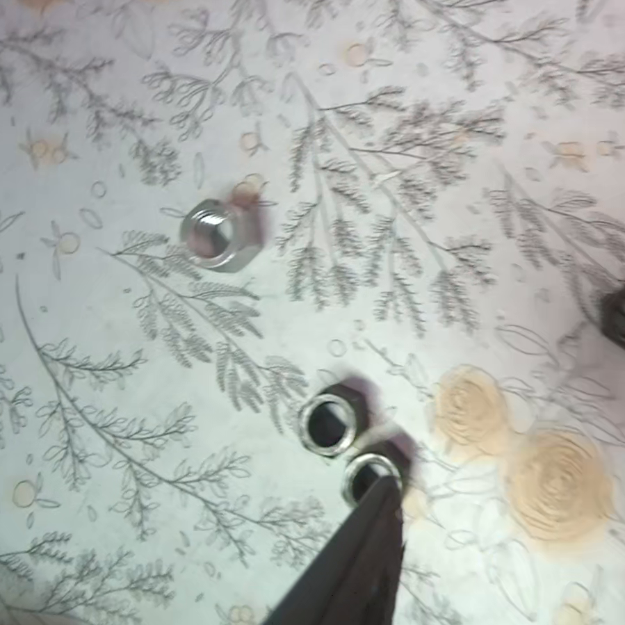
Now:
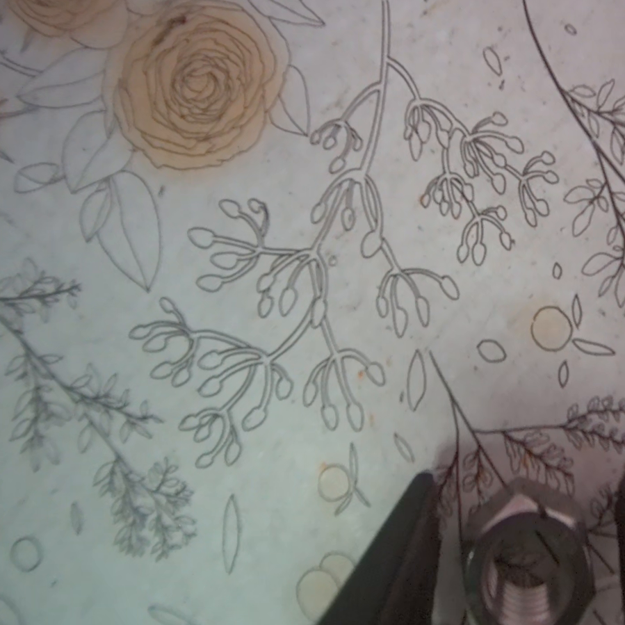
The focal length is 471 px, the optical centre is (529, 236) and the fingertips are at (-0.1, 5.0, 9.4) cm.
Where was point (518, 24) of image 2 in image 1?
out of view
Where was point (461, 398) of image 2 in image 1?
[312, 94]
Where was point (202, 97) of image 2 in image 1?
out of view
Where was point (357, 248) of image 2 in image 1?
[254, 26]
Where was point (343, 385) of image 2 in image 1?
[251, 94]
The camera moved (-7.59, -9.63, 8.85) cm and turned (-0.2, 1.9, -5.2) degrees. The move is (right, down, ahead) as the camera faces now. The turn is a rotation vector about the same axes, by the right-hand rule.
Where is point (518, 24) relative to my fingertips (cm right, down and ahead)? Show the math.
Match in image 1: out of view, so can't triangulate
Estimated depth ≈ 11.1 cm
Right of the camera ≈ -0.3 cm
Down from the camera ≈ -4.7 cm
From the fingertips = (right, down, depth) - fingertips = (-0.3, -4.7, 11.1) - (-0.1, 5.0, 9.4) = (-0.2, -9.7, 1.7) cm
Between the fingers? no
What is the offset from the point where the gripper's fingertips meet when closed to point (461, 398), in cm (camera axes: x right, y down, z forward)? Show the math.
Match in image 1: (312, 94)
Lens distortion: small, but non-square pixels can throw off triangulation
Estimated depth ≈ 10.2 cm
Right of the camera ≈ -1.5 cm
Down from the camera ≈ 3.3 cm
From the fingertips = (right, down, depth) - fingertips = (-1.5, 3.3, 10.2) - (-0.1, 5.0, 9.4) = (-1.4, -1.7, 0.8) cm
Between the fingers? maybe
